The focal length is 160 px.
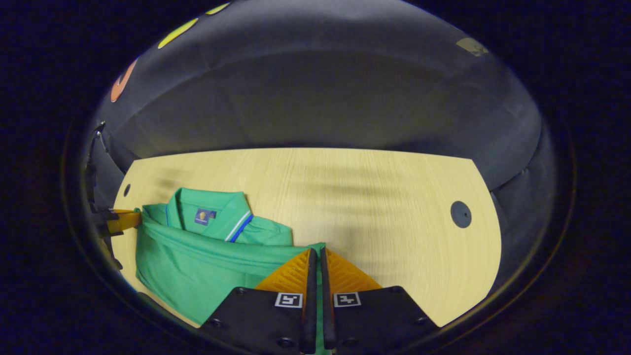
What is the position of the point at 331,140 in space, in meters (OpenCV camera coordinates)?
(0.025, -0.081, 0.264)

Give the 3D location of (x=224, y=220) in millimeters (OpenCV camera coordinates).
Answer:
(-124, 57, 180)

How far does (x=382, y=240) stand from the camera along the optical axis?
16.8cm

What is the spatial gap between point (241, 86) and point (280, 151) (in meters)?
0.146

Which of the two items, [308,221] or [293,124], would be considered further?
[293,124]

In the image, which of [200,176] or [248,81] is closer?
[248,81]

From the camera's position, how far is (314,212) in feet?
0.645

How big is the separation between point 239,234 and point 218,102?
22.5 cm

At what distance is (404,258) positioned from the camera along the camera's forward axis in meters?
0.150

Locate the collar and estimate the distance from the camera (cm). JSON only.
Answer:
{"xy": [209, 210], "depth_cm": 19.4}

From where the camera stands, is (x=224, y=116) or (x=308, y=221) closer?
(x=308, y=221)

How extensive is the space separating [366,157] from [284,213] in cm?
16.4

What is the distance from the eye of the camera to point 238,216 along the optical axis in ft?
0.605

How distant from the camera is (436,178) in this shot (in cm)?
22.1

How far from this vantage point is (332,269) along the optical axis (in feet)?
0.337

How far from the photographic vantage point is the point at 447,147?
0.783 ft

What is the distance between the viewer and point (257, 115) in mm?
214

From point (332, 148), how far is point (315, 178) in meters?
0.077
